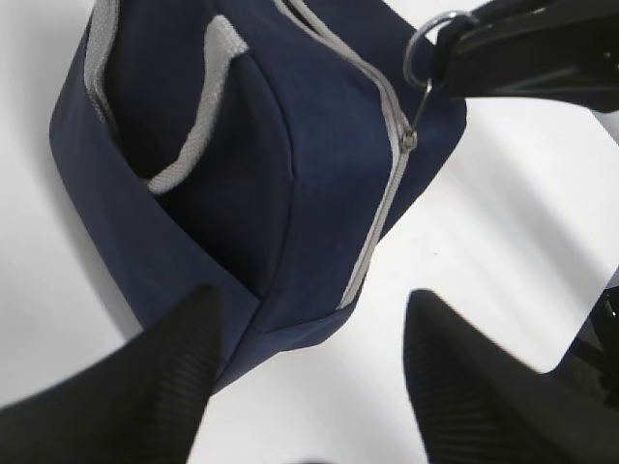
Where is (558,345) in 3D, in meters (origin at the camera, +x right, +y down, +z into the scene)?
(0.256, 0.133, 0.494)

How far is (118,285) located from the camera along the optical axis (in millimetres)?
323

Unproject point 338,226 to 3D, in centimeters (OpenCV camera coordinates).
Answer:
(1.2, 0.4, 20.4)

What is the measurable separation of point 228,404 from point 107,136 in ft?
0.680

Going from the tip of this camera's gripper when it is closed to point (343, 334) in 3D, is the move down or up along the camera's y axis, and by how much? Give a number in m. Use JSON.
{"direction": "down", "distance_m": 0.069}

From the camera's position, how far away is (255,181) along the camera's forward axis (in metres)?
0.194

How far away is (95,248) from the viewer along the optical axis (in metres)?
0.356

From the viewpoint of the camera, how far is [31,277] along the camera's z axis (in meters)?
0.331

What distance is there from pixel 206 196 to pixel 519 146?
50.9cm

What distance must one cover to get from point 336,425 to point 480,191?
1.023ft

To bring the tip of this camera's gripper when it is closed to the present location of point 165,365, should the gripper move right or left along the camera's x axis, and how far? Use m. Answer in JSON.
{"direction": "left", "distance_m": 0.026}

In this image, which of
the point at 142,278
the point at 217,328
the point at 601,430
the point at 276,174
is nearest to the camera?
the point at 601,430

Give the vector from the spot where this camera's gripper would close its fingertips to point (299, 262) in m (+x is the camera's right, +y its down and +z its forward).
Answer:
(-0.007, -0.012, 0.084)

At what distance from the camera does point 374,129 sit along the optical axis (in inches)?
7.57

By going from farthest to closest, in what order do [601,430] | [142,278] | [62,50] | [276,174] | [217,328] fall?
[62,50]
[142,278]
[276,174]
[217,328]
[601,430]

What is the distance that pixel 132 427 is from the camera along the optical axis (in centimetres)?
6.3

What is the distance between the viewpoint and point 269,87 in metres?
0.176

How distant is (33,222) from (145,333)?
1.002 ft

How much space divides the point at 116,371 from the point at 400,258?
40.6 centimetres

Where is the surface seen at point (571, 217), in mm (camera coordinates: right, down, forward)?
(322, 2, 590)

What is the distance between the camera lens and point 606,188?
0.650 m

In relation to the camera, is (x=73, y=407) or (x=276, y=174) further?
(x=276, y=174)

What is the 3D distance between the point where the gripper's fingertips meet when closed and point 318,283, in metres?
0.104

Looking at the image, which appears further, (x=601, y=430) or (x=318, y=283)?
(x=318, y=283)

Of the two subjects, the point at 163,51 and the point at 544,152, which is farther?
the point at 544,152

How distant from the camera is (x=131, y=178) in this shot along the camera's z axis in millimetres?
246

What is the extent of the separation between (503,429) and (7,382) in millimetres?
327
